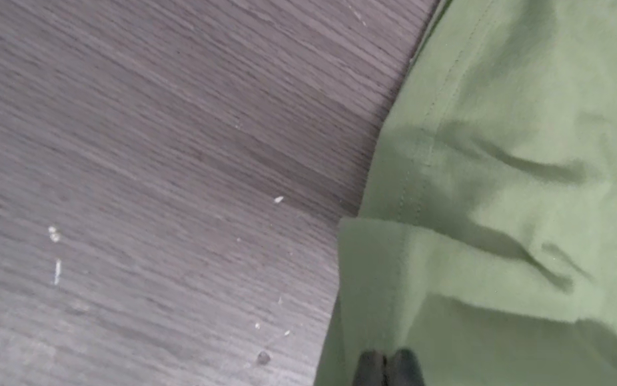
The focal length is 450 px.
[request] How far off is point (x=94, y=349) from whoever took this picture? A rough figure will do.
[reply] 16 cm
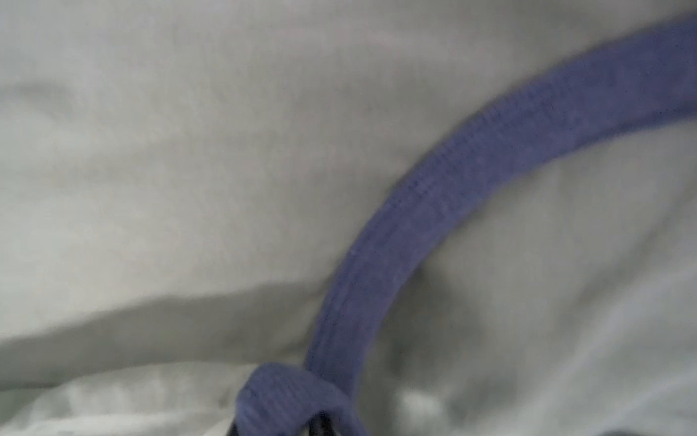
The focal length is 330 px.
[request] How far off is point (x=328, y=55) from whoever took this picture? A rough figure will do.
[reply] 10 cm
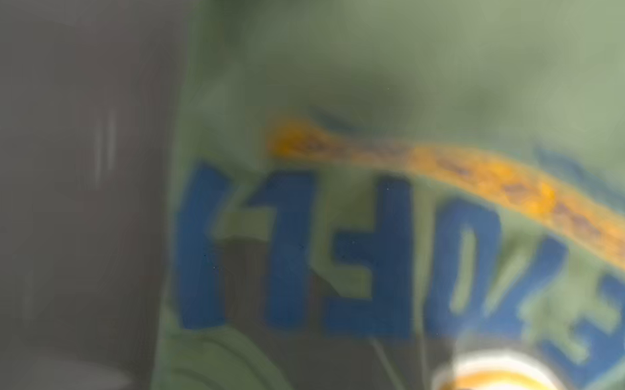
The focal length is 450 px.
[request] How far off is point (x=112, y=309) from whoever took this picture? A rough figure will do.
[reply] 9 cm
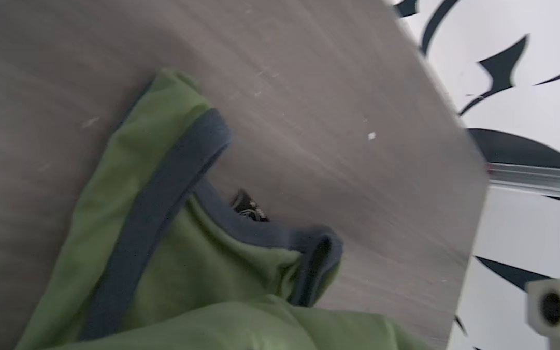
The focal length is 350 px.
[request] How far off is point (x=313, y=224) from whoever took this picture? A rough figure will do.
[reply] 31 cm
